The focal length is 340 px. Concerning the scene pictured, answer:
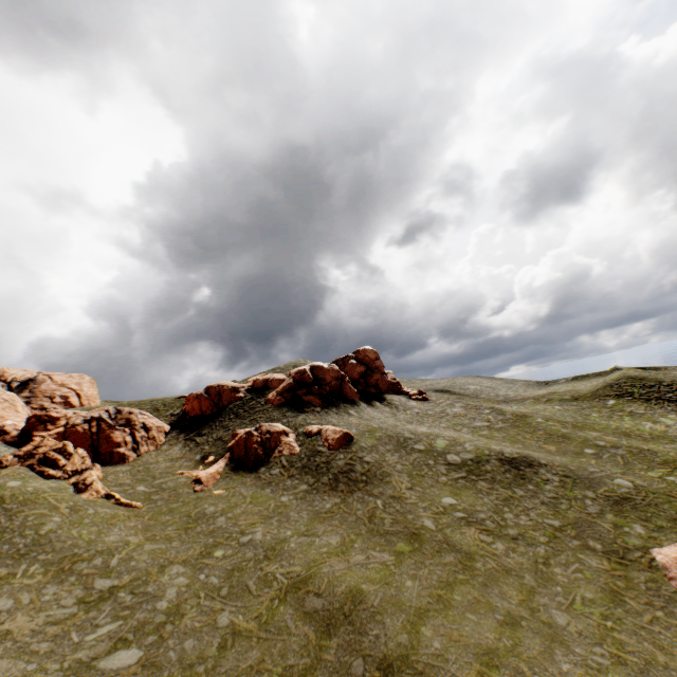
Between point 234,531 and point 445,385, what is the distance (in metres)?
62.4

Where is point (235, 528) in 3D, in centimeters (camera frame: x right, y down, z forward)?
(-702, 1293, 2305)

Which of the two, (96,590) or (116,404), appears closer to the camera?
(96,590)

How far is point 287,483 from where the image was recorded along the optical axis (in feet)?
92.9

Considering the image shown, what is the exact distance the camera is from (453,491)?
26547 mm

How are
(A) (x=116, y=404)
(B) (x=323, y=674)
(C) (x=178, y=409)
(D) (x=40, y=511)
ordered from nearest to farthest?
(B) (x=323, y=674) → (D) (x=40, y=511) → (C) (x=178, y=409) → (A) (x=116, y=404)

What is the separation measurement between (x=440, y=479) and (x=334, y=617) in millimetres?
14817

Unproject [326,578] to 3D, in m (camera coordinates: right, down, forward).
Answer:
(-0.65, 12.90, 18.22)

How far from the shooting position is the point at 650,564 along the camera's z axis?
19594 mm

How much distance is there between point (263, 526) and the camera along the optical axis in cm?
2322

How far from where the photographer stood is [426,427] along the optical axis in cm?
3891

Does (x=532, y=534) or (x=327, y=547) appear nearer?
(x=327, y=547)

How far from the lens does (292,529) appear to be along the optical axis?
74.7ft

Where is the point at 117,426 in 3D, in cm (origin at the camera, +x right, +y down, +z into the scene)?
(-2325, 931, 3569)

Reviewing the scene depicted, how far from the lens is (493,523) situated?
23219 mm

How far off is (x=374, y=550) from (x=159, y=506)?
16.8 m

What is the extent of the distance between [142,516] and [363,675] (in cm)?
1838

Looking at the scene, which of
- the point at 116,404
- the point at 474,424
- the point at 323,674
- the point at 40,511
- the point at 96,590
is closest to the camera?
the point at 323,674

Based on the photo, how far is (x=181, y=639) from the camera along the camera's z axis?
15.1 metres

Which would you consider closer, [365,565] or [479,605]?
[479,605]

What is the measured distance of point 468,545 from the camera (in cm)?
2100

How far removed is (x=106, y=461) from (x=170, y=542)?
16080mm

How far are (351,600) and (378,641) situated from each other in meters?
2.34
